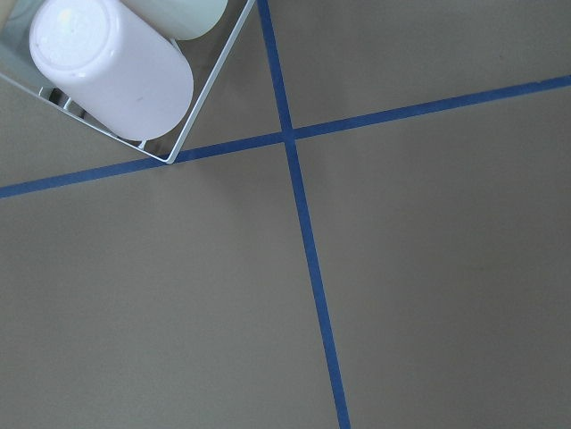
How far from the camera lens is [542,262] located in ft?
1.237

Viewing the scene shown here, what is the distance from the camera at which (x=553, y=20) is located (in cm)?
38.1

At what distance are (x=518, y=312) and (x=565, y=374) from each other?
0.070m

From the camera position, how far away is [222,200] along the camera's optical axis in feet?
1.254

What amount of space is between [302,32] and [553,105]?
24.1 cm

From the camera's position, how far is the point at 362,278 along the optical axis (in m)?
0.379

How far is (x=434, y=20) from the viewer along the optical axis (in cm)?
38.2

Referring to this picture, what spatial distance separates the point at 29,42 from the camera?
0.747ft

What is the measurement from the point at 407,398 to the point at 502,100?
285mm

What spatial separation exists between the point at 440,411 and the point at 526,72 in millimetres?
319

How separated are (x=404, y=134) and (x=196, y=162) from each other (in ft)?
0.633

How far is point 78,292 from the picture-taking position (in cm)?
38.2

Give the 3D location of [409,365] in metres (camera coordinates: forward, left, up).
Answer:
(0.377, -0.112, -0.135)

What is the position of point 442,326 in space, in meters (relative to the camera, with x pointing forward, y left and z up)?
(0.377, -0.142, -0.100)

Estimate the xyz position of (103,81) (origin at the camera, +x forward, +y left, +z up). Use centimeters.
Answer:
(23.0, 10.2, 7.5)

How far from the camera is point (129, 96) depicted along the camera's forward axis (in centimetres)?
24.9

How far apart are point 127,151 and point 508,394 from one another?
414 millimetres

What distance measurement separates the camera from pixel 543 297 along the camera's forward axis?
1.235 ft
